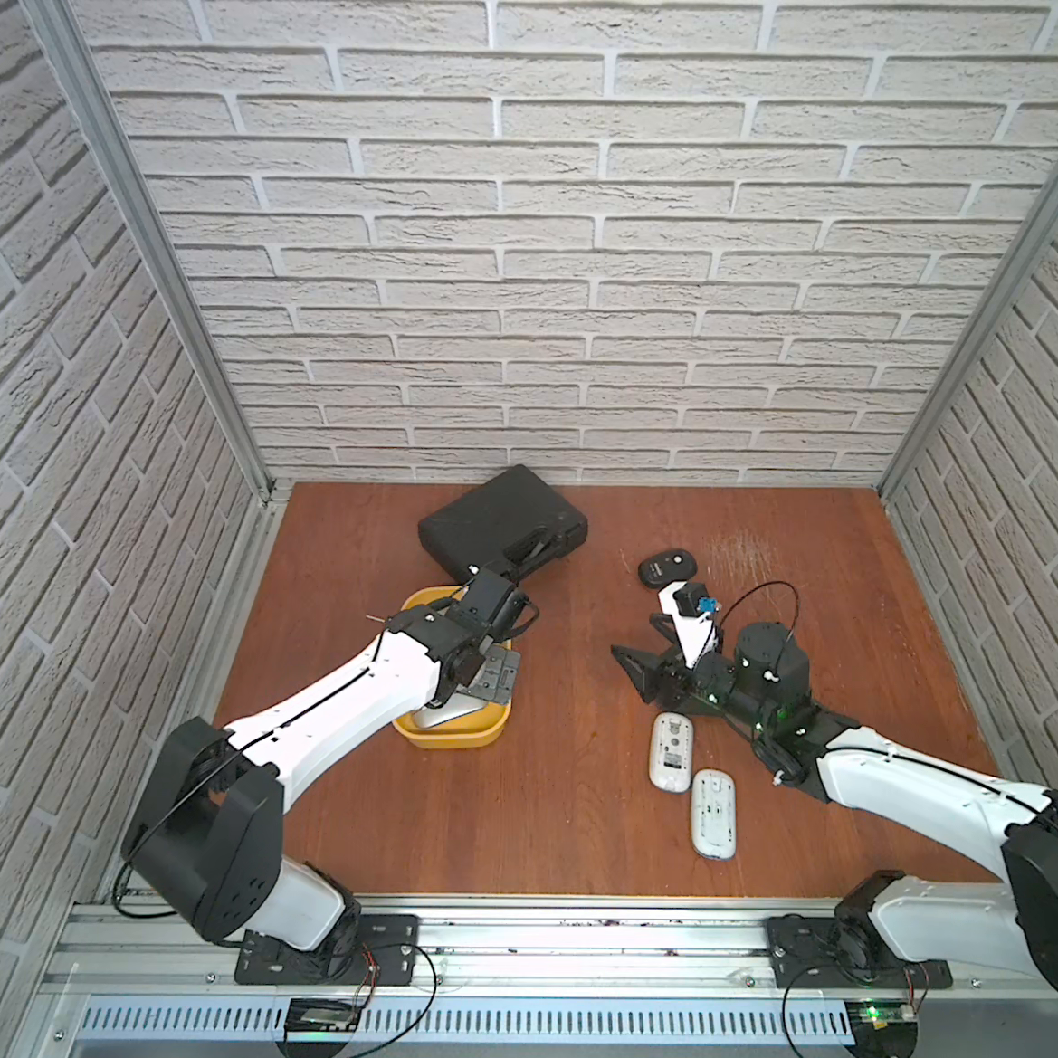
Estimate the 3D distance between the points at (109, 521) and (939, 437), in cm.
126.6
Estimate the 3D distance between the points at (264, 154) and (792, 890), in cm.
113.2
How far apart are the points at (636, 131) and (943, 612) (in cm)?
89.0
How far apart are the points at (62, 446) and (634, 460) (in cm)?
86.2
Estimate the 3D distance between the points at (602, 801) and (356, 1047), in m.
0.381
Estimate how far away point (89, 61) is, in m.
0.748
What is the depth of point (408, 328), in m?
1.023
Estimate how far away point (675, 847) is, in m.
0.832
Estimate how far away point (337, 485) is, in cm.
124.5
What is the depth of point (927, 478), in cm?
116.0
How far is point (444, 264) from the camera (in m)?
0.939
